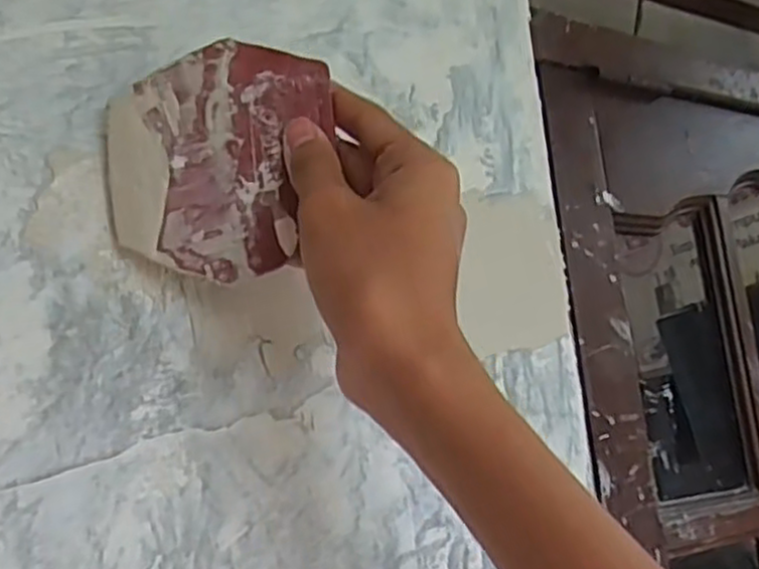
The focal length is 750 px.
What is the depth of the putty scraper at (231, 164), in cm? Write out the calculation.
Edge pixels: (221, 39), (220, 284)
Physical size ≈ 10.2 cm
Apparent size = √((221 - 220)² + (284 - 39)²) = 245 px
Depth = focal length × physical size / apparent size = 750 × 10.2 / 245 = 31.2 cm
